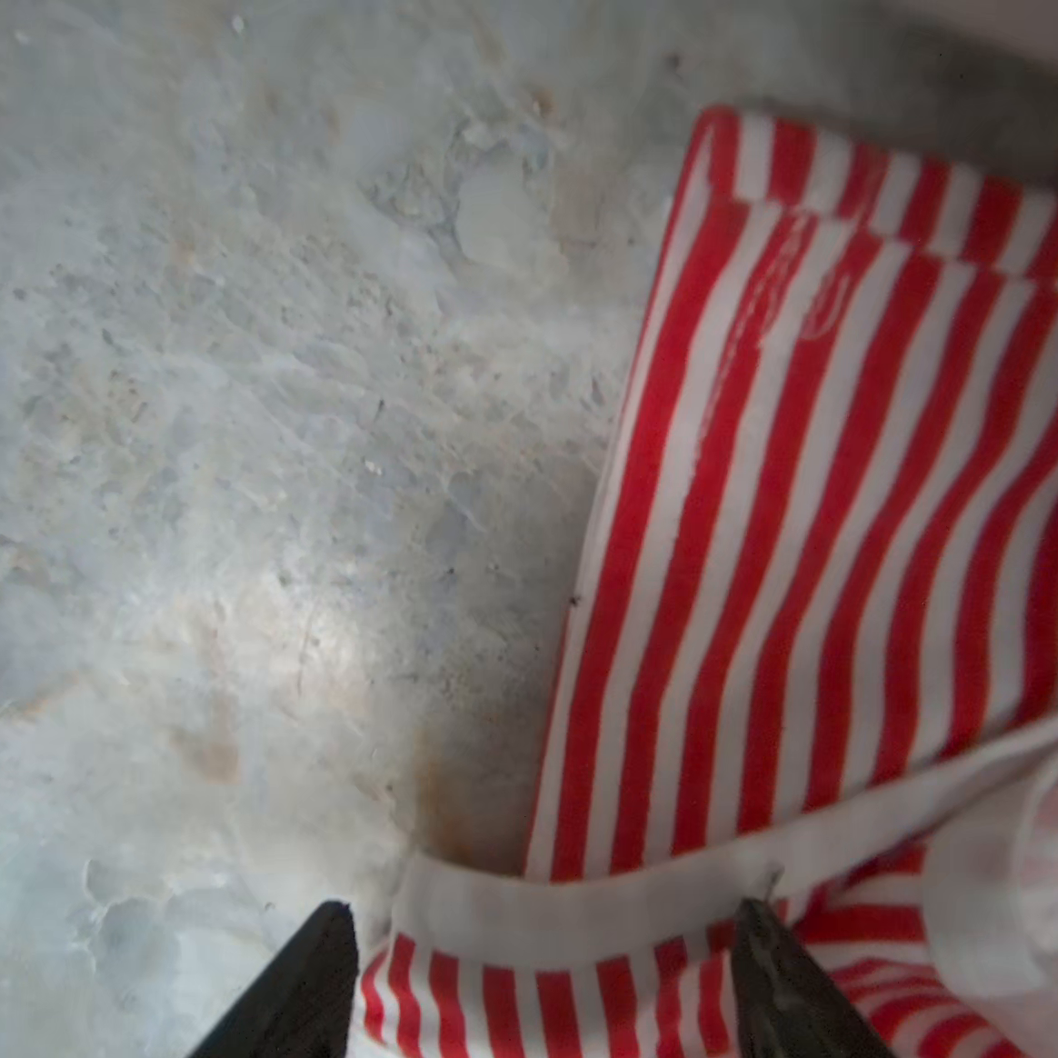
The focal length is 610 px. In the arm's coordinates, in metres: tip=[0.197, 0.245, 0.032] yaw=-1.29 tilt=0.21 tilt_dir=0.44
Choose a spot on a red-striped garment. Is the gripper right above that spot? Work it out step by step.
Red-striped garment: pixel (914, 520)
Spot straight below the gripper: (522, 894)
Gap right in the image ≈ 0.059 m
Gap up in the image ≈ 0.058 m
Image right, in the arm's axes = (cos(yaw), sin(yaw)) = (cos(-1.29), sin(-1.29)) = (0.277, -0.961)
Image up, in the arm's axes = (-sin(yaw), cos(yaw)) = (0.961, 0.277)
Move = gap right × image right + gap up × image up = 0.059 × (0.277, -0.961) + 0.058 × (0.961, 0.277) = (0.072, -0.041) m
Target = tip + move = (0.197, 0.245) + (0.072, -0.041) = (0.269, 0.204) m
Distance to move = √(0.072² + (-0.041)²) = 0.083 m
Lined up (within 0.02 m)? 0.083 ≥ 0.02, so no
